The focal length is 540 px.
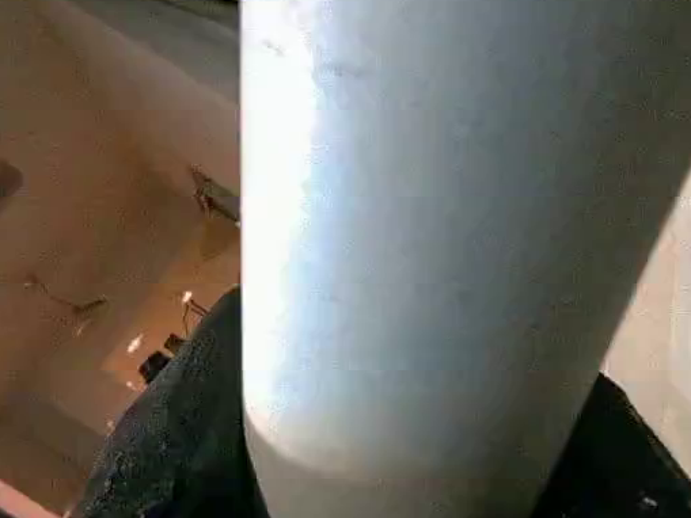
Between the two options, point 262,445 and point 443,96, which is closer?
point 443,96

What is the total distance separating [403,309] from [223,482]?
0.105ft

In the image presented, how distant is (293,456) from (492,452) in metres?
0.022

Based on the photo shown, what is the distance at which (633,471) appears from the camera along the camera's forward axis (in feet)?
0.207

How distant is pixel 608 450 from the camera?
6.5 cm

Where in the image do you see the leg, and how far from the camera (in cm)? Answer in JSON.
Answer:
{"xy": [420, 186], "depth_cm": 4.6}

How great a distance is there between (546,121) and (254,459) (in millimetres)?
51

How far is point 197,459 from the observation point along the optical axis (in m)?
0.061

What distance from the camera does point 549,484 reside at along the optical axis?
69 mm

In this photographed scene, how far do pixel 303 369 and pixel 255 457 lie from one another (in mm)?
18

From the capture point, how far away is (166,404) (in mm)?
66

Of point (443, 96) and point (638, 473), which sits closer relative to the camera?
point (443, 96)

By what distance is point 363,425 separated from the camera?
58 millimetres

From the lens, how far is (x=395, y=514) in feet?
0.208

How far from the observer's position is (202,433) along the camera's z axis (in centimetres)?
6.3

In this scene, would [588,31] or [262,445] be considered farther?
[262,445]

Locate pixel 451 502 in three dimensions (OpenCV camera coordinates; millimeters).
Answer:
(12, 28, 63)

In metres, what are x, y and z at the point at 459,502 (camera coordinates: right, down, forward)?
(0.013, 0.028, 0.063)
